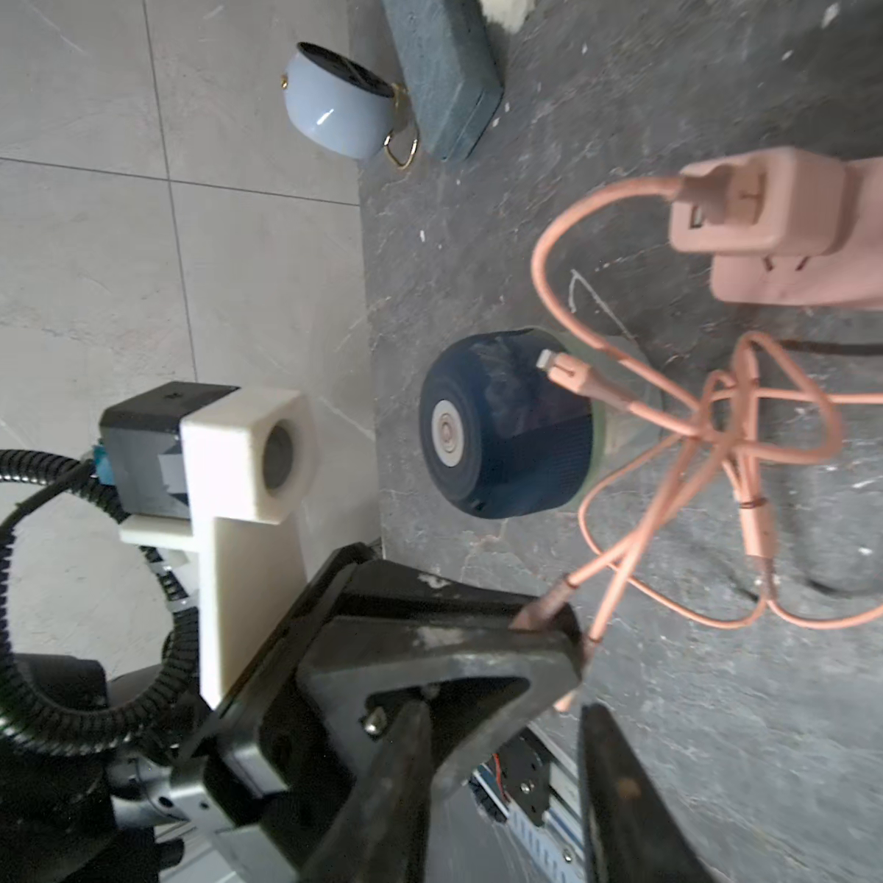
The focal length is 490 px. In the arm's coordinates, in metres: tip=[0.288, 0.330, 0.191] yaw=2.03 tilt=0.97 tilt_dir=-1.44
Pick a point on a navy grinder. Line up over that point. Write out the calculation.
Navy grinder: pixel (507, 424)
Going straight down, the gripper lands at: (878, 526)
Error right in the picture ≈ -0.104 m
Error up in the picture ≈ 0.035 m
Picture right, in the arm's axes = (cos(yaw), sin(yaw)) = (cos(2.03), sin(2.03)) = (-0.443, 0.896)
Picture up, in the arm's axes = (-sin(yaw), cos(yaw)) = (-0.896, -0.443)
Move = error right × picture right + error up × picture up = -0.104 × (-0.443, 0.896) + 0.035 × (-0.896, -0.443) = (0.015, -0.109) m
New position = tip + move = (0.288, 0.330) + (0.015, -0.109) = (0.303, 0.221) m
Length of the move = √(0.015² + (-0.109)²) = 0.110 m
Lined up before moving (within 0.02 m)? 0.110 ≥ 0.02, so no
